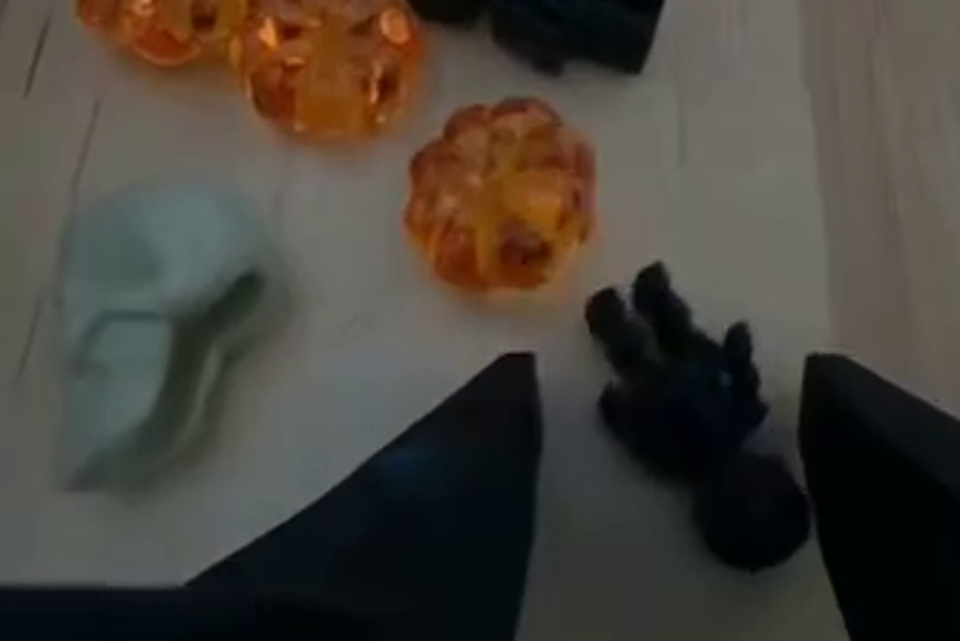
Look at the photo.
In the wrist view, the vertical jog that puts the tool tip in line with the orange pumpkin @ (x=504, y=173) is 2.5 cm up.
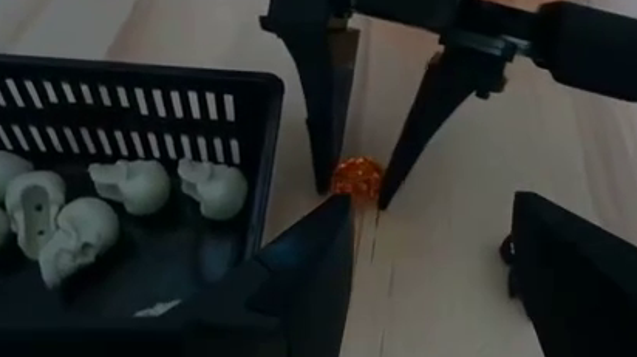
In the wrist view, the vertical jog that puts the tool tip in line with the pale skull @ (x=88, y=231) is 4.5 cm down.
